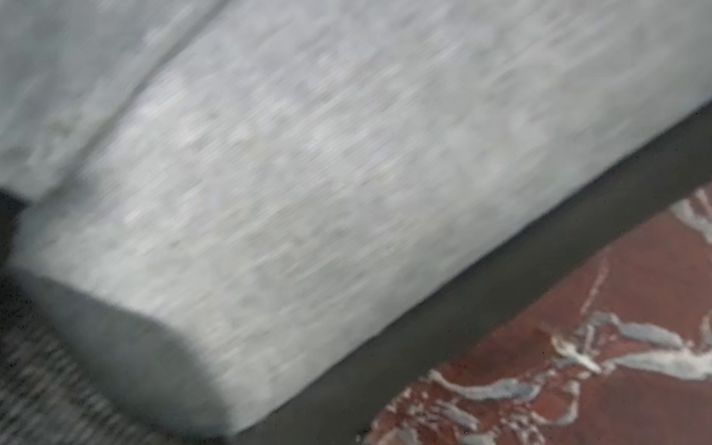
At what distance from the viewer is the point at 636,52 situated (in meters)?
0.072

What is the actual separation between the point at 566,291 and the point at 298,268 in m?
0.058

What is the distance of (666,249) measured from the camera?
98 mm

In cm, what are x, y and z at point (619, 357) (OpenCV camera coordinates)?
(5.1, 2.4, 10.0)

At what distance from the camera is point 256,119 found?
60mm

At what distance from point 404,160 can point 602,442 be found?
0.073 meters

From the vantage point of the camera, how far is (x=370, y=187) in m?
0.066

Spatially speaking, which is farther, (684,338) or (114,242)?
(684,338)

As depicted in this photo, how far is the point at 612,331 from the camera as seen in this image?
0.329ft

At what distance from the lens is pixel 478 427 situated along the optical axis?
0.105 metres

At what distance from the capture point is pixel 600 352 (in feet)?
0.331

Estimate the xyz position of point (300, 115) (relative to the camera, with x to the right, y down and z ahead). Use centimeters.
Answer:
(-0.6, -1.2, 6.1)

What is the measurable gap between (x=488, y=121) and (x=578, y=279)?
4.7 cm

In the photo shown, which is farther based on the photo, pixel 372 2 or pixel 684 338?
pixel 684 338

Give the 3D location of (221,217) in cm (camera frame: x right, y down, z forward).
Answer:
(-1.6, -0.1, 6.3)

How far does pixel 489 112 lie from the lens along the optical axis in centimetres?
6.7

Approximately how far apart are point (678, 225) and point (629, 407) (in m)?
0.034

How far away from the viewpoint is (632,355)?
0.100 metres
